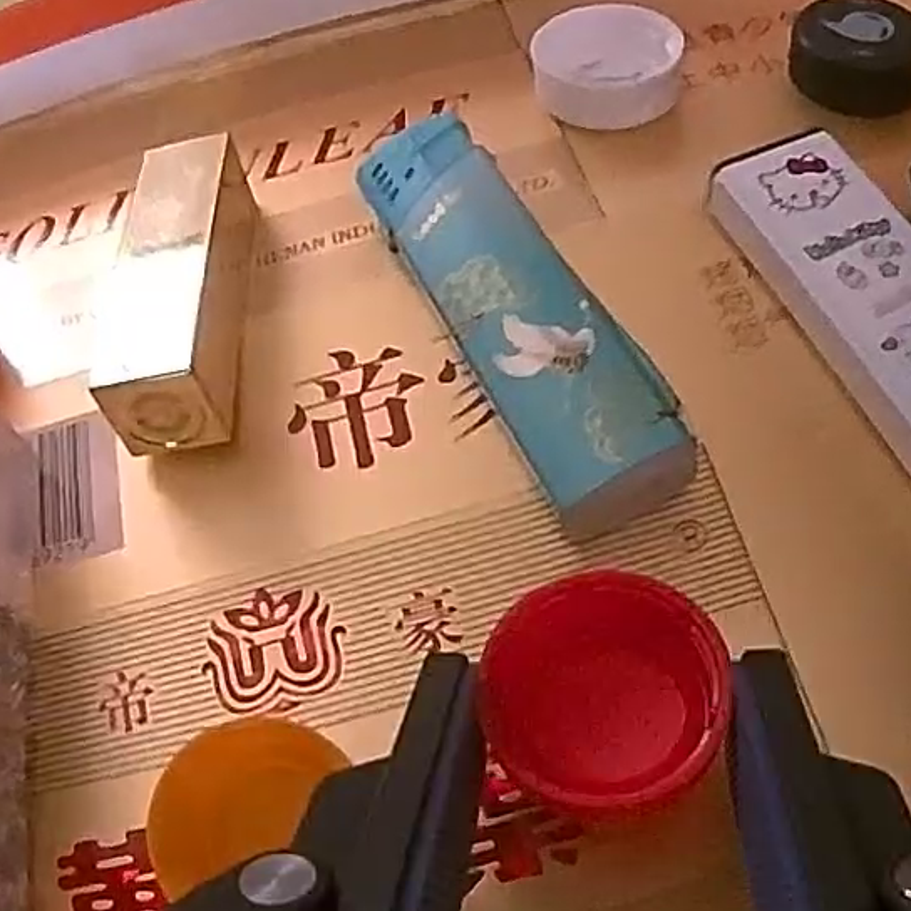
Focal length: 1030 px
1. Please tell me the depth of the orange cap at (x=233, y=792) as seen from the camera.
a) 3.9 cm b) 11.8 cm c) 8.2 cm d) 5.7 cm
b
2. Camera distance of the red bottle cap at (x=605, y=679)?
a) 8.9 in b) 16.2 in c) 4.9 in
c
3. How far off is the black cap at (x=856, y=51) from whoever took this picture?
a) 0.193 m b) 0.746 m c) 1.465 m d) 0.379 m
a
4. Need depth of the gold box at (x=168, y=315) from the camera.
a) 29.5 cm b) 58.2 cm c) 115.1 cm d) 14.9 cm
d
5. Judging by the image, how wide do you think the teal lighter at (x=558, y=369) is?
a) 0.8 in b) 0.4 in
a
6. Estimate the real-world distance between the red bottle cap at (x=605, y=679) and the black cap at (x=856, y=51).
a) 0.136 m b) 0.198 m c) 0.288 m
a
